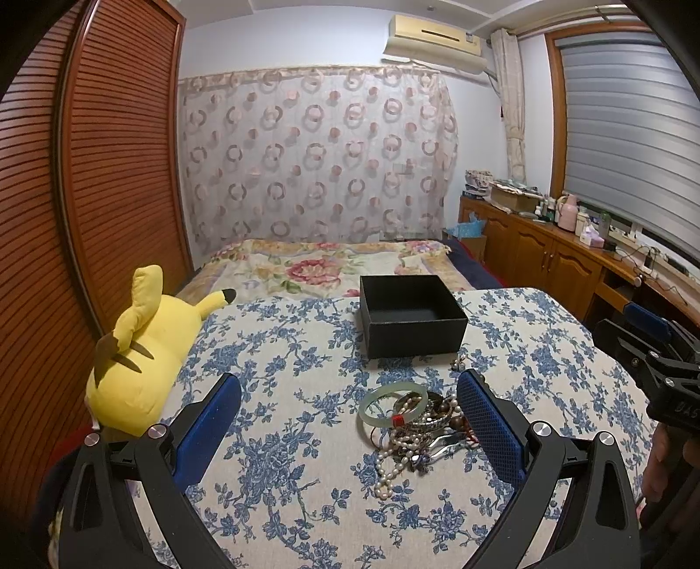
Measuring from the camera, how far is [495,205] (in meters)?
1.755

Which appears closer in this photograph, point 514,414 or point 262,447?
point 514,414

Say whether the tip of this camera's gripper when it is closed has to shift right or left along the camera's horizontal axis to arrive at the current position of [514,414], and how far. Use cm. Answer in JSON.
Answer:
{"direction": "right", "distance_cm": 5.6}

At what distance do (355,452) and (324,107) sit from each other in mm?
2214

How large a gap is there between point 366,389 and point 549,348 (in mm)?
302

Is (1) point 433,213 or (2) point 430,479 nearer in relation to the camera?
(2) point 430,479

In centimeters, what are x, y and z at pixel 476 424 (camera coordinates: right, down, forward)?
(4.9, 4.9, 8.8)

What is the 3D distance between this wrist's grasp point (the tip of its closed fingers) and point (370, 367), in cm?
20.3

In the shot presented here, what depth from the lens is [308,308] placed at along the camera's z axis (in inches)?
17.48

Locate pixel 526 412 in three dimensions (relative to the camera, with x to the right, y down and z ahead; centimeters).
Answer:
(20.7, 13.4, 24.6)

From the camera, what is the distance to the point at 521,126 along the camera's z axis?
1554mm

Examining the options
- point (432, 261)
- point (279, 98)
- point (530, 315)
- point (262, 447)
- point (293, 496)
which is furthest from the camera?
point (279, 98)

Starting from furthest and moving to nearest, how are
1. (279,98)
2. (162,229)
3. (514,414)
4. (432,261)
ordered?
(279,98) > (432,261) > (162,229) > (514,414)

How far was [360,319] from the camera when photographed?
41.7cm

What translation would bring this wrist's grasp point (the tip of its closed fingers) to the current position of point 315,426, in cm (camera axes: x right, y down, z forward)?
(-3.5, 9.5, 12.1)

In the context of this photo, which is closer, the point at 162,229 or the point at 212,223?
the point at 162,229

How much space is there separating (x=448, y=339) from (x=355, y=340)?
0.129m

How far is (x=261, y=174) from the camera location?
189.2cm

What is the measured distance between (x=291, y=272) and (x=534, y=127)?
2.199 metres

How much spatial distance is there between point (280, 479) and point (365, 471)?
0.254 ft

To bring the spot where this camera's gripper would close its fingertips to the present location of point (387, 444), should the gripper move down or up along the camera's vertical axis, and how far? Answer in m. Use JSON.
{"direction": "down", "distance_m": 0.107}

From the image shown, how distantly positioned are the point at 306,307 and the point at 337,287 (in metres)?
0.668

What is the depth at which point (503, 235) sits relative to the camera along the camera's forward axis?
66.52 inches

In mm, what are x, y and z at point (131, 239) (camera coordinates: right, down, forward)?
(-791, -214, 723)

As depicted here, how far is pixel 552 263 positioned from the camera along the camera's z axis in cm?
124.9

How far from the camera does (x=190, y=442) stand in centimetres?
6.3

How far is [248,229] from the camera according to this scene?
2088 millimetres
